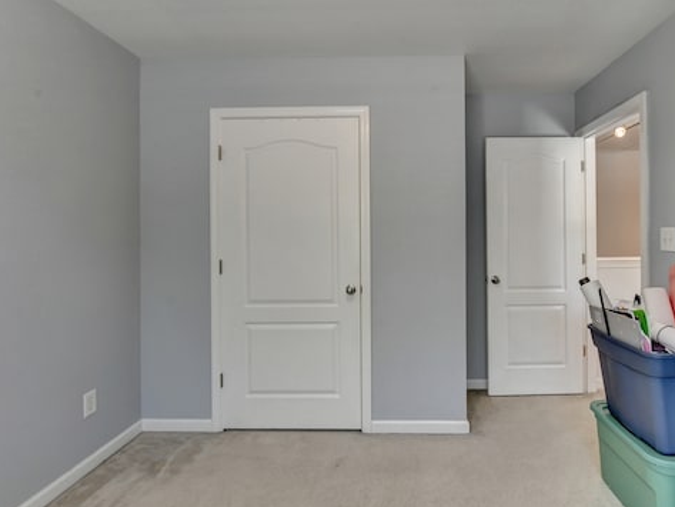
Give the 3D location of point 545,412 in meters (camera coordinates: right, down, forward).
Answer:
(1.46, 1.10, 3.13)

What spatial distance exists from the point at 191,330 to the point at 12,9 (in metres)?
1.89

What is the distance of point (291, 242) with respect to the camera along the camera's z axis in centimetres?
289

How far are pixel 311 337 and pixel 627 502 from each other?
1816 millimetres

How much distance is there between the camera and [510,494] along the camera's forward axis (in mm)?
2174

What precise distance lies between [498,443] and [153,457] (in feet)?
6.55

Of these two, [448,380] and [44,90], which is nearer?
[44,90]

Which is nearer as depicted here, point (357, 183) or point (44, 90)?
point (44, 90)

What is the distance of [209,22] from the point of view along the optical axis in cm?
237

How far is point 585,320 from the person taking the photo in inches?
134

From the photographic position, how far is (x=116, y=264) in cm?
271

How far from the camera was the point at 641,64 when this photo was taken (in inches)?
97.2

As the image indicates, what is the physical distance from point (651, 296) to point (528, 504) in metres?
1.11

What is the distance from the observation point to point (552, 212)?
3372 mm

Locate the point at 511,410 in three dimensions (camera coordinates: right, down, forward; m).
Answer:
(1.23, 1.11, 3.18)

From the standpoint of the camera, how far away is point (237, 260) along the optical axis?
9.58 ft

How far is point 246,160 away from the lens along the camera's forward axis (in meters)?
2.88

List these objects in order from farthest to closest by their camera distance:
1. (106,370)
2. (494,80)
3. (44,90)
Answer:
1. (494,80)
2. (106,370)
3. (44,90)

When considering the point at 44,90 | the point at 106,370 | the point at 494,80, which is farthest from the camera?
the point at 494,80

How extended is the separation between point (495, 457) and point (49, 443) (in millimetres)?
2275

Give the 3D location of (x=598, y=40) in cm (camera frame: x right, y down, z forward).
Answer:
(152, -124, 250)

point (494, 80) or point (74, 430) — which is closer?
point (74, 430)

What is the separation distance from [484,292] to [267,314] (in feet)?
5.67
